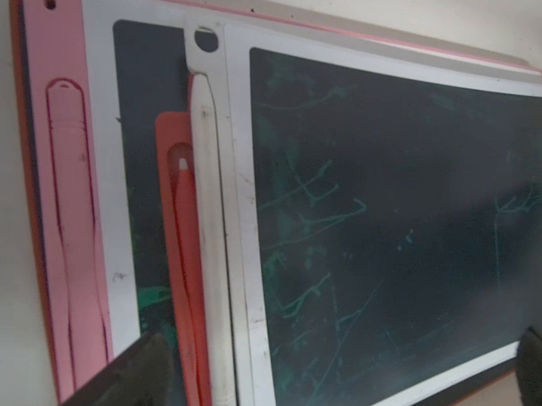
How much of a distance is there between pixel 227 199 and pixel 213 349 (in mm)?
53

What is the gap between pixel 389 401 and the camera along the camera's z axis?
0.161 meters

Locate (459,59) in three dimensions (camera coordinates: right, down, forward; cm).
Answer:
(10.8, -7.7, 18.3)

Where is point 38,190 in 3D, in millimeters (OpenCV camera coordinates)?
(-75, -4, 117)

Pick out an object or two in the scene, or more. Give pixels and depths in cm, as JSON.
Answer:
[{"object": "white writing tablet", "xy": [406, 246], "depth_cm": 16.5}]

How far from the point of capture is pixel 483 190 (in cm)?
18.4

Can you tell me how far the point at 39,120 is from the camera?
0.372 feet

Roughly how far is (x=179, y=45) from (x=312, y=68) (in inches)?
2.14

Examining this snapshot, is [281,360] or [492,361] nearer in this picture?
[281,360]

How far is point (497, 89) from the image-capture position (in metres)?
0.190

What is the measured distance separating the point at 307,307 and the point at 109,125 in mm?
101

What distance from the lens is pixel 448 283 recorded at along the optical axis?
0.176 m

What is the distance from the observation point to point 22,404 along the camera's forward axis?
0.120 meters

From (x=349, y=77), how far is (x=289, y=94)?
1.20 inches

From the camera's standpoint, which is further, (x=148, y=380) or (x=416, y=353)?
(x=416, y=353)

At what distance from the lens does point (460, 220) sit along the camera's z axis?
17.8 cm

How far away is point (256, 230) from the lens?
0.454 ft
